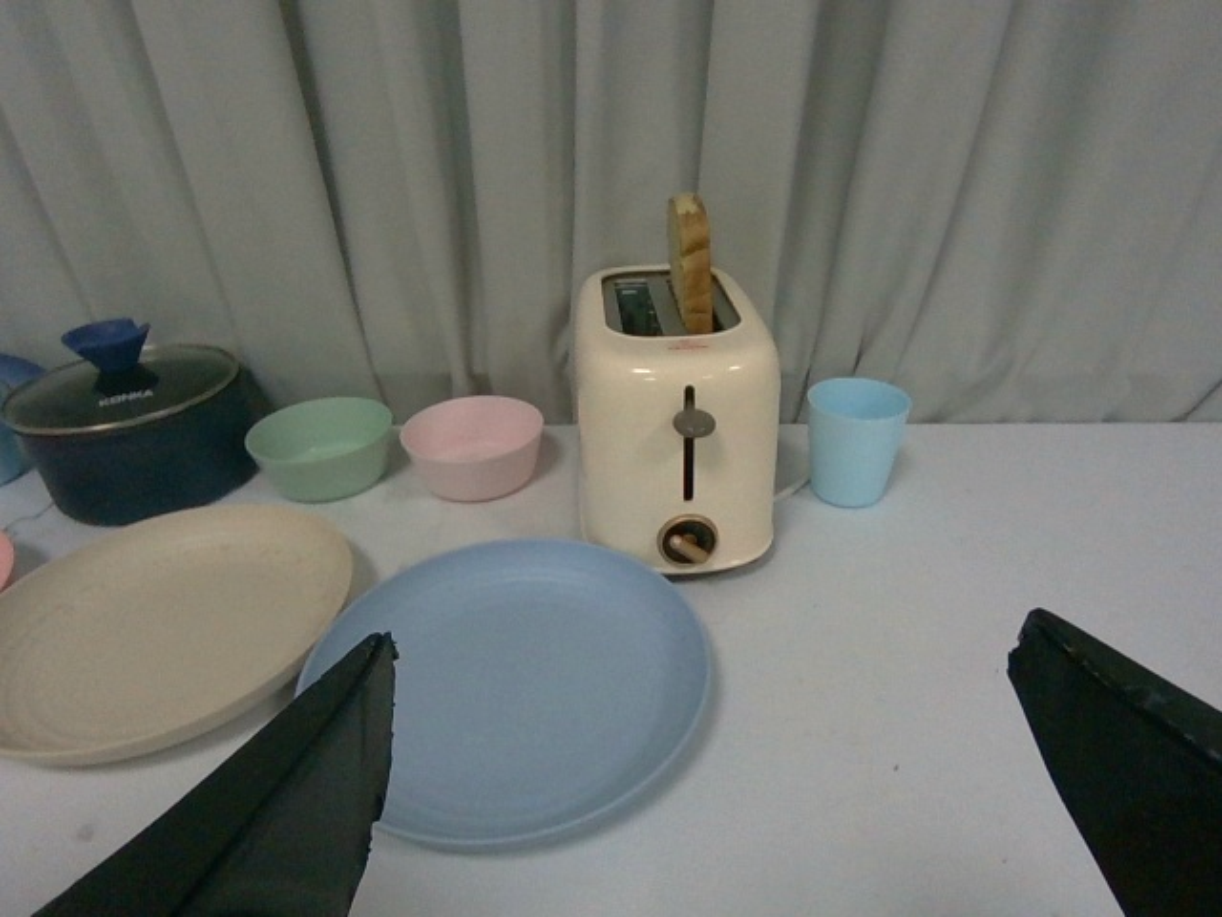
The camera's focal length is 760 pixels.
What's the spatial distance between the beige plate at (149, 635) and the blue plate at (554, 669)? approx. 0.259 metres
What's the toaster at (676, 405)'s width? approx. 0.126 metres
Could you tell me how long the toaster at (676, 405) is in the real world? approx. 0.179 metres
In this picture, how far from the camera is the toaster at (676, 405)? approx. 0.447 metres
